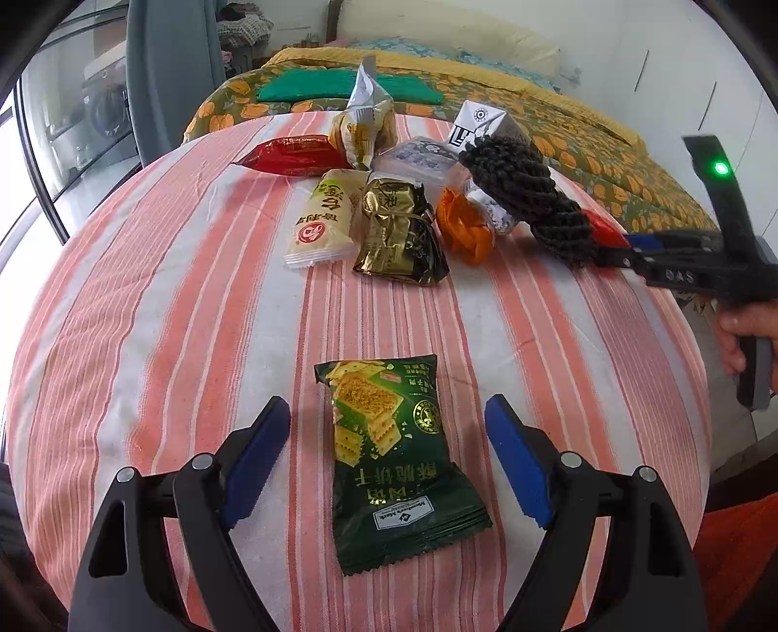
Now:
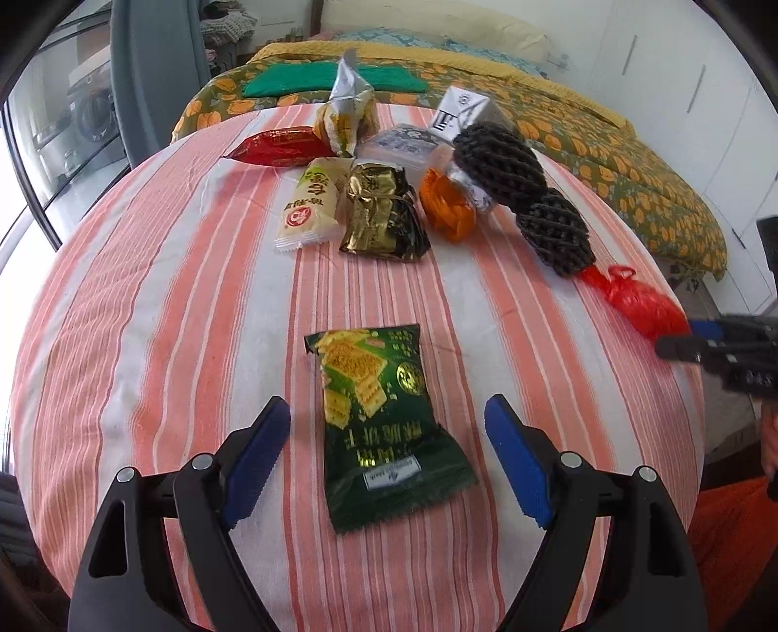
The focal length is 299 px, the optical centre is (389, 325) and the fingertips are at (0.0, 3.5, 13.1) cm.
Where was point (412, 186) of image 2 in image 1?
[430, 204]
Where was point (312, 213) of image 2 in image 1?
[326, 230]
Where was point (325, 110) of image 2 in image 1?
[342, 118]
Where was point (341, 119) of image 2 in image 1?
[359, 129]
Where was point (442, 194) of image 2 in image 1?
[459, 215]
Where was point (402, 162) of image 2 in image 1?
[420, 178]
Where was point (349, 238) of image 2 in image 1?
[364, 258]
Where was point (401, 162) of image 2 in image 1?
[419, 178]
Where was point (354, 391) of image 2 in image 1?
[366, 428]
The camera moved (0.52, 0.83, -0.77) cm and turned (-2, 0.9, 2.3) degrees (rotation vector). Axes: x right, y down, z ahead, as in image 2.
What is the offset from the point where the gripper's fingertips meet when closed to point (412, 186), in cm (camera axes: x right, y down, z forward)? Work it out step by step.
Match in image 1: (430, 204)
Lens distortion: small
With the camera's turn undone = (430, 204) rotated by (2, -0.9, -2.3) degrees = (421, 190)
Disparity in x = 421 − 412 = 9 px, too small to triangulate
Estimated depth ≈ 19.1 cm
Right of the camera ≈ 1.6 cm
Down from the camera ≈ -9.6 cm
Offset = (right, down, depth) − fingertips = (1.6, -9.6, 19.1) − (0.0, 3.5, 13.1) = (1.6, -13.1, 6.0) cm
Is that point where the fingertips would close? no
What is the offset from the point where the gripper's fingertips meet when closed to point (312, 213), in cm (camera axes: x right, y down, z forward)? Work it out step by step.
Match in image 1: (326, 230)
Lens distortion: small
With the camera's turn undone = (326, 230) rotated by (2, -0.9, -2.3) degrees = (316, 221)
Disparity in y = 221 − 213 = 8 px, too small to triangulate
Estimated depth ≈ 15.7 cm
Right of the camera ≈ -4.3 cm
Down from the camera ≈ -6.4 cm
Offset = (right, down, depth) − fingertips = (-4.3, -6.4, 15.7) − (0.0, 3.5, 13.1) = (-4.3, -9.9, 2.6) cm
Is that point where the fingertips would close? no
